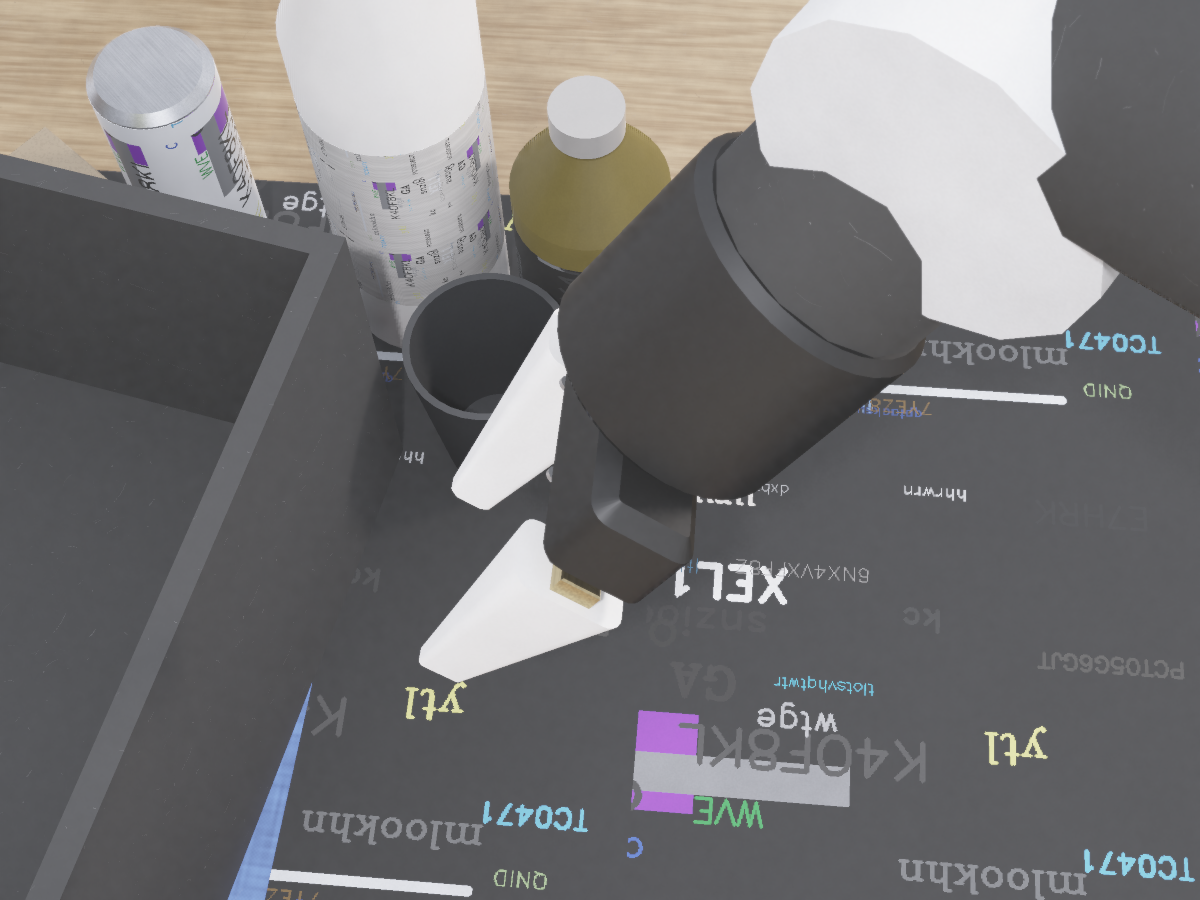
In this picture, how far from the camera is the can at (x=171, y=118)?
71 cm
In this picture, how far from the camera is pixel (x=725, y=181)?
40 cm
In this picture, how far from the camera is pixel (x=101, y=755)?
55 cm
